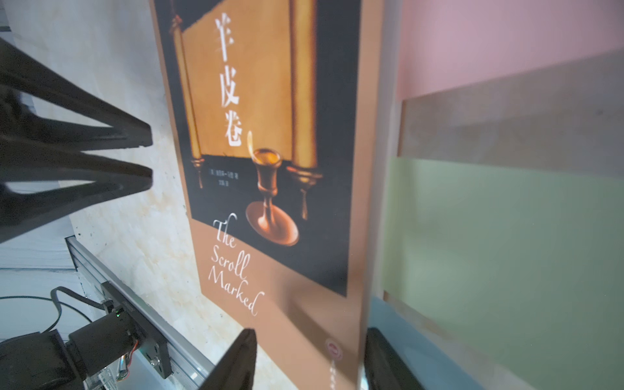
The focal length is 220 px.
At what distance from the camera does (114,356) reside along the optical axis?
30.2 cm

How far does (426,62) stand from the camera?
7.3 cm

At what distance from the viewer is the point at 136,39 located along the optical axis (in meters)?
0.164

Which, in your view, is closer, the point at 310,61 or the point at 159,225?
the point at 310,61

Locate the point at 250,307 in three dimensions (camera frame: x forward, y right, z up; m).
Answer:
(0.129, -0.035, -0.058)

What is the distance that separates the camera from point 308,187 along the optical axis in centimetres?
8.1

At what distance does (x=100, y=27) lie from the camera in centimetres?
18.8

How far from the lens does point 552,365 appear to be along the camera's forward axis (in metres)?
0.075

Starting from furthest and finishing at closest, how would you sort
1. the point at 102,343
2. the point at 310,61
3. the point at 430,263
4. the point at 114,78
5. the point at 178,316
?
the point at 102,343 → the point at 178,316 → the point at 114,78 → the point at 430,263 → the point at 310,61

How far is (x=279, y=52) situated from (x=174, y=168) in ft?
0.479

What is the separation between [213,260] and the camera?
0.480 feet

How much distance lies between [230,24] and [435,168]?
3.71 inches

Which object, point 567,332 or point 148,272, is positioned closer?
point 567,332

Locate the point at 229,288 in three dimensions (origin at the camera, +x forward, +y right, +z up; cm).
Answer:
(14.0, -5.1, -5.2)

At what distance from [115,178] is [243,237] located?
0.254ft

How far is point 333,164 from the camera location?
72 mm

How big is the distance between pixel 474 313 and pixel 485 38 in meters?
0.088

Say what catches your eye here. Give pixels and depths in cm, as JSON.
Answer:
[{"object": "pink sticky note", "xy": [507, 43], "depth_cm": 6.2}, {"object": "blue sticky note", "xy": [422, 344], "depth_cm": 9.8}, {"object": "green sticky note", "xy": [507, 236], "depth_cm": 7.3}]
